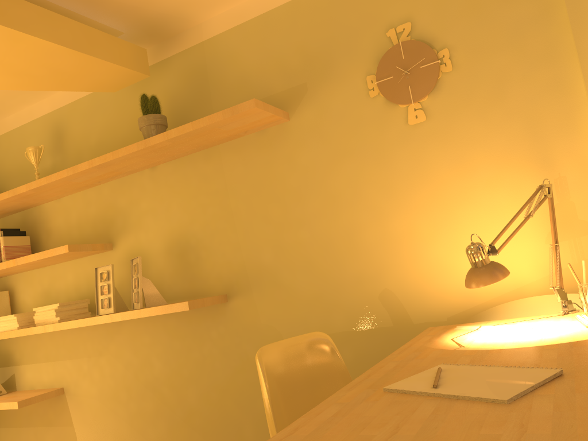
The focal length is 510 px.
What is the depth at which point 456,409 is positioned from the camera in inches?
35.9

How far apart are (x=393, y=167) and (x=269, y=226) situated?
67cm

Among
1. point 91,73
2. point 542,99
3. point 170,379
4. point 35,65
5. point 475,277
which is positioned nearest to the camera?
point 475,277

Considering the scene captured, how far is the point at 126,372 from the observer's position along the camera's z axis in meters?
2.90

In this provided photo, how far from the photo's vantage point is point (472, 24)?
2.04m

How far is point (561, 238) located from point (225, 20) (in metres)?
1.87

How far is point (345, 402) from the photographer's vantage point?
3.56 feet

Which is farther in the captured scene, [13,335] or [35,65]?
[13,335]

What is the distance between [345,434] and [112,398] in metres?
2.46

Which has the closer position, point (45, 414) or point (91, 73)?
point (91, 73)

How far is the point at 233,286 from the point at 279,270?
28 centimetres

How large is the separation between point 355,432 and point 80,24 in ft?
7.22

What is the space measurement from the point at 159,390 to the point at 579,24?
258 cm

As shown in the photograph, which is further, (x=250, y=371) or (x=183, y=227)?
(x=183, y=227)

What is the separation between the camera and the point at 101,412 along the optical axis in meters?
2.99

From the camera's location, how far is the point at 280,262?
2.44 metres

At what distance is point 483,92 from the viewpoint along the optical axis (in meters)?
2.01

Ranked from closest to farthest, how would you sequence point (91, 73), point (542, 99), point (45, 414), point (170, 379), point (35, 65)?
point (542, 99)
point (35, 65)
point (91, 73)
point (170, 379)
point (45, 414)

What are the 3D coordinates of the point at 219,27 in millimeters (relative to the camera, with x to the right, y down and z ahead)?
(-388, -1000, 2634)

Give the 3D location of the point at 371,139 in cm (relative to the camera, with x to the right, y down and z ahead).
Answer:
(34, -35, 223)

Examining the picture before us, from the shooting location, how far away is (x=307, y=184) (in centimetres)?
238

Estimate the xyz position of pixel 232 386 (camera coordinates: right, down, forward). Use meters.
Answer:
(-0.31, 0.83, 2.55)

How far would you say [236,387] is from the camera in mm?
2544
